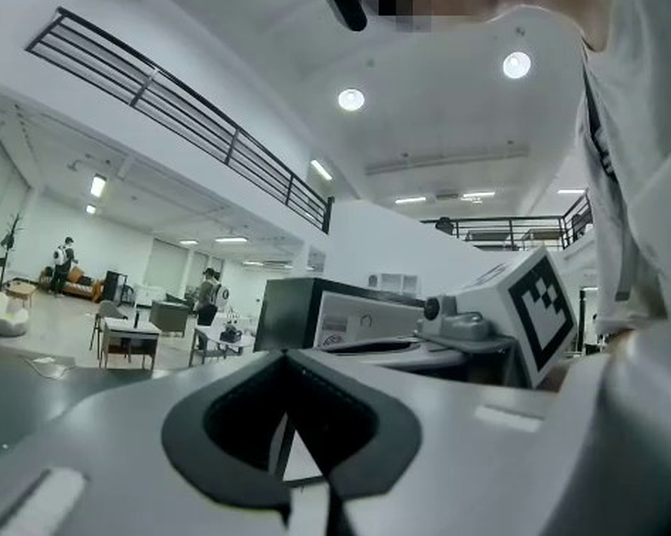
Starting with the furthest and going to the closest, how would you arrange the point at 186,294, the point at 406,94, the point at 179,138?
the point at 186,294, the point at 406,94, the point at 179,138

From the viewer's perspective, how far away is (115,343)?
5.424 feet

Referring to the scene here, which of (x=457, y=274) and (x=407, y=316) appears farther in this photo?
(x=457, y=274)

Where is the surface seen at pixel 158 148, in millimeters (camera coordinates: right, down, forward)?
(-1961, -1362, 1651)

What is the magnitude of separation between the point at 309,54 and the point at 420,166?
487.0 cm

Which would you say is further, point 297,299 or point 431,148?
point 431,148

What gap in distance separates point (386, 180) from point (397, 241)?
4.064 meters

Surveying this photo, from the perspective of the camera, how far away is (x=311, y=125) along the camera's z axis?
4.650 metres

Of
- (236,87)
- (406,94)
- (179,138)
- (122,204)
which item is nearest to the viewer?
(179,138)

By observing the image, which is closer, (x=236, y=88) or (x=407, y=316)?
(x=407, y=316)

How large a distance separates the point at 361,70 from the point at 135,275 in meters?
8.573

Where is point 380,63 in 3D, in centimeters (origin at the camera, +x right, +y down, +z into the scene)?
(122.6, -423.8, 343.4)

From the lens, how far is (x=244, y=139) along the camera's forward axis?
3063 millimetres

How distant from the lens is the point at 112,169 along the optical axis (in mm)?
1937

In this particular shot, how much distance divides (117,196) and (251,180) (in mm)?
3142

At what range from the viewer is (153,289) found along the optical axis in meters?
5.122

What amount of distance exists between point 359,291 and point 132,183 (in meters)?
4.130

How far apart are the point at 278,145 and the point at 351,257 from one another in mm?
2957

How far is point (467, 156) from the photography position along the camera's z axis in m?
5.909

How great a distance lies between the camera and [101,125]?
1019mm

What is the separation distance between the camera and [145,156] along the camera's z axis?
155.2 centimetres

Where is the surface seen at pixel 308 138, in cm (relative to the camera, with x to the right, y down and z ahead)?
(-55.3, -321.1, 470.3)

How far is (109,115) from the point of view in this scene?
41.98 inches
